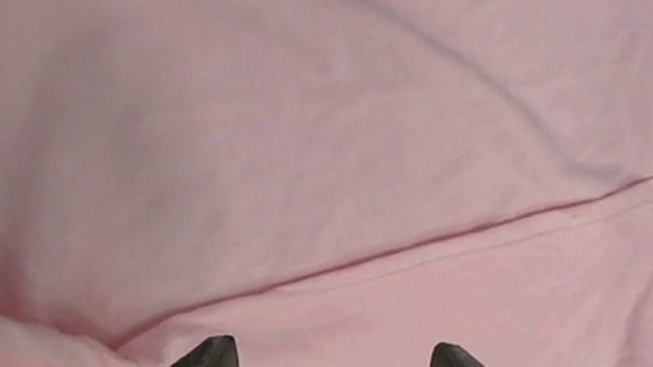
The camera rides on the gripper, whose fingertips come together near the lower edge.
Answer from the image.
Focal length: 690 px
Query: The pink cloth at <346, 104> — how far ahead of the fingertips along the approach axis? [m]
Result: 0.131
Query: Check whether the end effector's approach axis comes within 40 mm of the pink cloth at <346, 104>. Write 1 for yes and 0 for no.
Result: 1
